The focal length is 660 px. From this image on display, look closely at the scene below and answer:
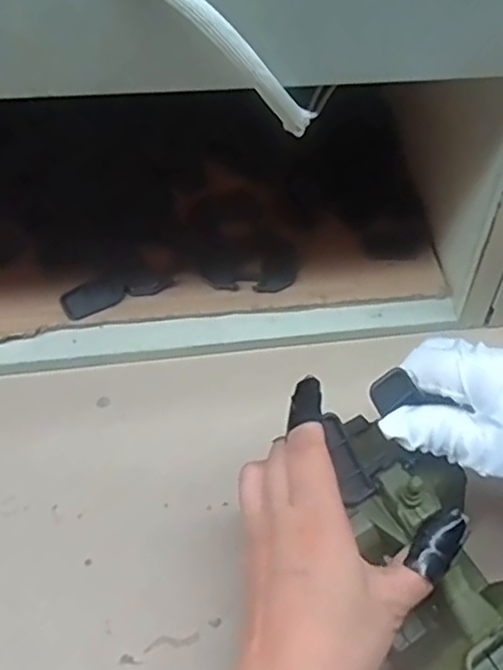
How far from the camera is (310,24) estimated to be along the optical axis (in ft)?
0.89

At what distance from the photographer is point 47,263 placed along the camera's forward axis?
495mm

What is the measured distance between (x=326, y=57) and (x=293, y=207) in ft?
0.78

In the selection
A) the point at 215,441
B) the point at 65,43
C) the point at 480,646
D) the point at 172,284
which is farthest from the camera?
the point at 172,284

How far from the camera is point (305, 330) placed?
468mm

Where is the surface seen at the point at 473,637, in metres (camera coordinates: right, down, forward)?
(0.101, 0.135, 0.310)

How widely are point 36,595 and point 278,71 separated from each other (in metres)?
0.30

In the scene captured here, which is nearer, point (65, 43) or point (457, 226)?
point (65, 43)

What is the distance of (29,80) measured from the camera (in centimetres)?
28.5

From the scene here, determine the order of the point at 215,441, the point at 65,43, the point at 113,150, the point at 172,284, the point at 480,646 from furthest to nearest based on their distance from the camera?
the point at 113,150 > the point at 172,284 > the point at 215,441 > the point at 480,646 > the point at 65,43

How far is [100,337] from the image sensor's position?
470 mm

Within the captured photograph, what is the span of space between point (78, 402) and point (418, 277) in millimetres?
255

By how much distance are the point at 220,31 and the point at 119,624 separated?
30.2 cm

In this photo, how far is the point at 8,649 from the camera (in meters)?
0.37

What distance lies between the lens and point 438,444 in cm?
32.9

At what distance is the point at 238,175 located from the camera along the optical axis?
542 mm

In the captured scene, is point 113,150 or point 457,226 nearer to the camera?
point 457,226

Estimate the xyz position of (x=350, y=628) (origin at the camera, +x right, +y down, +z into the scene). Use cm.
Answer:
(4.2, 12.0, 28.8)

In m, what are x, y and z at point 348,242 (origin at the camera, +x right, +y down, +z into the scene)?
(0.075, -0.072, 0.501)

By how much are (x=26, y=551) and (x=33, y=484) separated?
39mm

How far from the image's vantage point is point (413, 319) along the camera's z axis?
470 mm

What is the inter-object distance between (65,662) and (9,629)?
0.112ft

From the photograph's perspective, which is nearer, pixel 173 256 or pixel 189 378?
pixel 189 378
